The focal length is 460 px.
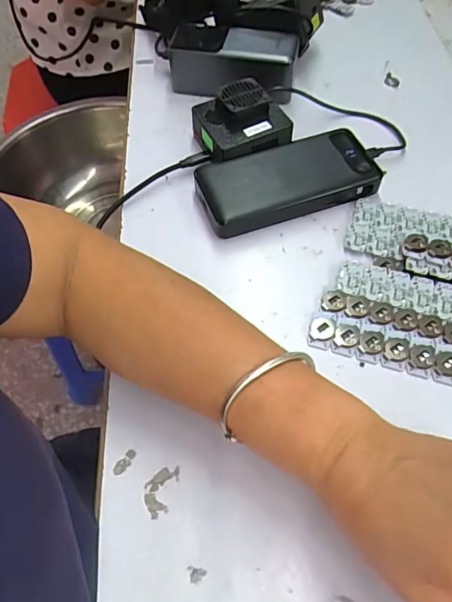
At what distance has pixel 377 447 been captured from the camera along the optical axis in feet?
0.763

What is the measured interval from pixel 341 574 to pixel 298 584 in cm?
2.6

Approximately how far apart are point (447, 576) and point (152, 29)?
61.8 cm

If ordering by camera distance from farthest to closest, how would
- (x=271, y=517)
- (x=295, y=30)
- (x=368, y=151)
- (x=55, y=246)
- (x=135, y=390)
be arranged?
(x=295, y=30) → (x=368, y=151) → (x=135, y=390) → (x=271, y=517) → (x=55, y=246)

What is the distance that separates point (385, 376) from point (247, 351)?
0.421ft

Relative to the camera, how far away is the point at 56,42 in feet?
2.592

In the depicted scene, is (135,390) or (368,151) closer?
(135,390)

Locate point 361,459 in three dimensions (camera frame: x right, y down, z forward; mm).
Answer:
(67, 79, 229)

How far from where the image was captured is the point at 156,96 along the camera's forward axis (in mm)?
522

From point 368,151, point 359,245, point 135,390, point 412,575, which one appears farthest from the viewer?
point 368,151

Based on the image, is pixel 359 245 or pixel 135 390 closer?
pixel 135 390

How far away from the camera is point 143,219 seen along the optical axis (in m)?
0.416

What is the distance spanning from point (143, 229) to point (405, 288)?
22.8 centimetres

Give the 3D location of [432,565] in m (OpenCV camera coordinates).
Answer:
(0.085, 0.109, 0.190)

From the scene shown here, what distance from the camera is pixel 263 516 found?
0.283 metres

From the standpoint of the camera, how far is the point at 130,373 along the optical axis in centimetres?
27.8

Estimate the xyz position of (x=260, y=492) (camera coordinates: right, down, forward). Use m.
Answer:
(0.022, 0.120, 0.289)

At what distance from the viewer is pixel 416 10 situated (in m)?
0.616

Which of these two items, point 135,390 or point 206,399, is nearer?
point 206,399

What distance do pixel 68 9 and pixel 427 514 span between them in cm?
87.3

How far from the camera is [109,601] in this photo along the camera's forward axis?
0.264 m

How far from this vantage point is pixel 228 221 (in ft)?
1.257

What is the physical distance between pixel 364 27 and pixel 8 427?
2.073ft
